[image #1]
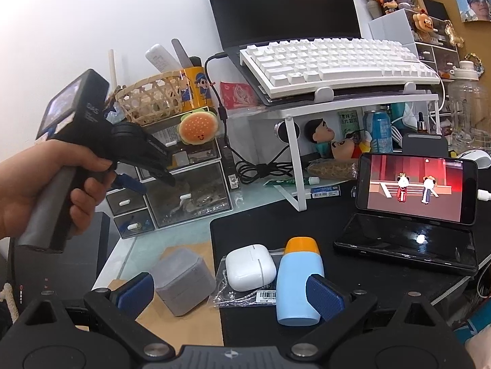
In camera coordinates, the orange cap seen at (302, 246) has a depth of 23.0 centimeters.
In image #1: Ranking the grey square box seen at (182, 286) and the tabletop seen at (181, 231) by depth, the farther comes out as the tabletop.
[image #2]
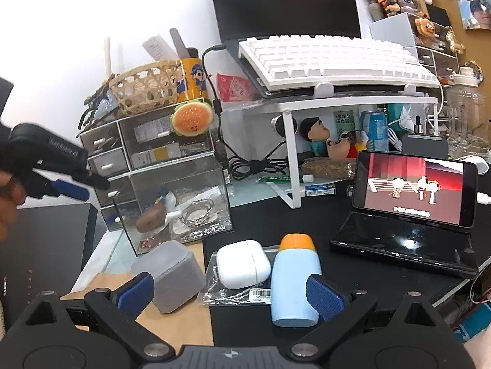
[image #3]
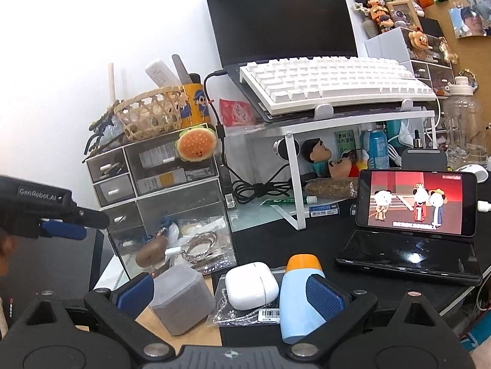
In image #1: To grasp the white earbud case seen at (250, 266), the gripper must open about 4.3 centimeters.
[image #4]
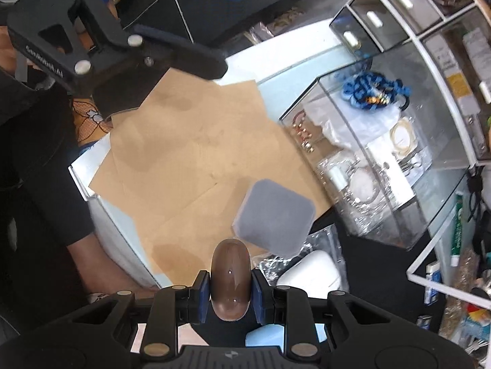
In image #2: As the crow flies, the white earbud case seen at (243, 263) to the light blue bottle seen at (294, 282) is 4.7 centimeters.
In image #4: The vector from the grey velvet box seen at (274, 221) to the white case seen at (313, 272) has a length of 6.0 centimeters.
